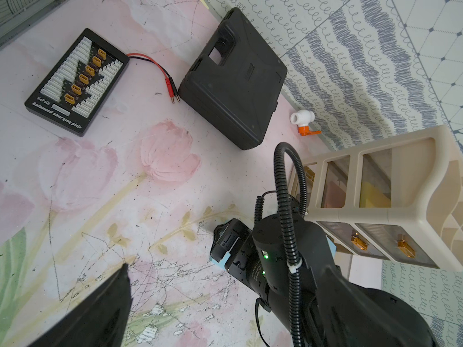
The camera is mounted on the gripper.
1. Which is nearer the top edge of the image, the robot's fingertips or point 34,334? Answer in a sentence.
The robot's fingertips are closer to the top edge than point 34,334.
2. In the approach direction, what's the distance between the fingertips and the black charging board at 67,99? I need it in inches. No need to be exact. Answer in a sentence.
Along the gripper's pointing direction, the black charging board at 67,99 lies ahead of the fingertips by 8 in.
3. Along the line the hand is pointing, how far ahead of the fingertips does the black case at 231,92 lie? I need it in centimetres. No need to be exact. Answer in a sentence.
The black case at 231,92 lies ahead of the gripper tips, along the gripper axis, by 33 cm.
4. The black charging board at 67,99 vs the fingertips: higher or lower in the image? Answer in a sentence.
The black charging board at 67,99 is higher in the image.
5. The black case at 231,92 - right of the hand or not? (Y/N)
Y
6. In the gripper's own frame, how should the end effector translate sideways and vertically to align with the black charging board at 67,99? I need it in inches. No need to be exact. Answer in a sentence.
Aligning the claw with the black charging board at 67,99 in the gripper frame takes 8 in left and 2 in up.
